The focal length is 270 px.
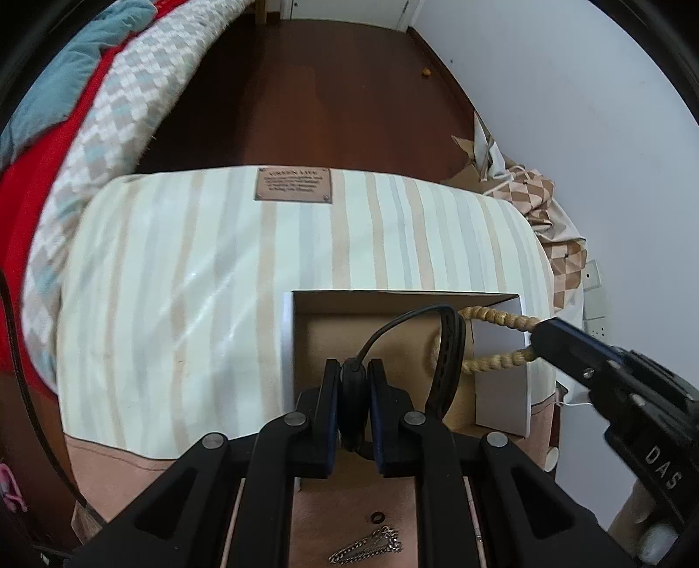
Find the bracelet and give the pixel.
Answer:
(498,318)

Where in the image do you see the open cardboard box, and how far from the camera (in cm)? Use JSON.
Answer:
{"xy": [288, 341], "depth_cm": 14.3}

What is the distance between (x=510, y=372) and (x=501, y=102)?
1186 millimetres

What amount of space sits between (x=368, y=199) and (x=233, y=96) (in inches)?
40.40

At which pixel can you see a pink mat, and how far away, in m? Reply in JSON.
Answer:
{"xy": [350, 516], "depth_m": 0.183}

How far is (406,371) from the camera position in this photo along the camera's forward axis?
223mm

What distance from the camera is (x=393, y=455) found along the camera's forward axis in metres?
0.067

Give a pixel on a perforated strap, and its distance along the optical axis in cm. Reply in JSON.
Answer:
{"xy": [450, 350], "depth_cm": 11.3}

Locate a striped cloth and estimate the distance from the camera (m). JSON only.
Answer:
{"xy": [175, 280], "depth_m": 0.198}

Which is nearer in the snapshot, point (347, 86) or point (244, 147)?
point (244, 147)

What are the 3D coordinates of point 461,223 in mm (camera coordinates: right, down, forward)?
(122, -82, 273)

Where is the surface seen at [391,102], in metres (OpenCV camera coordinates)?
(0.175, -0.855, 0.943)

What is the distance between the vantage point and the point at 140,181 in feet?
0.672

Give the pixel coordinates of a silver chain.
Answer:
(371, 546)

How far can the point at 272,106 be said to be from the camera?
80.9 centimetres

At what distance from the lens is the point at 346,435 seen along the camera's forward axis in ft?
0.342

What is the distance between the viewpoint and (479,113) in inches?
37.07

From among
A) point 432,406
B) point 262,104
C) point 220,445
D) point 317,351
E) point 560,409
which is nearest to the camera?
point 220,445

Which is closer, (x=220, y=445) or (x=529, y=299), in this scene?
(x=220, y=445)

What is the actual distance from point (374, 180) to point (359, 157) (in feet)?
2.177

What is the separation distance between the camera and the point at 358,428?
0.341ft

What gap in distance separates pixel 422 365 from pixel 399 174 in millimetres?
789

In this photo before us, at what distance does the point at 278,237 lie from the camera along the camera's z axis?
0.743 feet
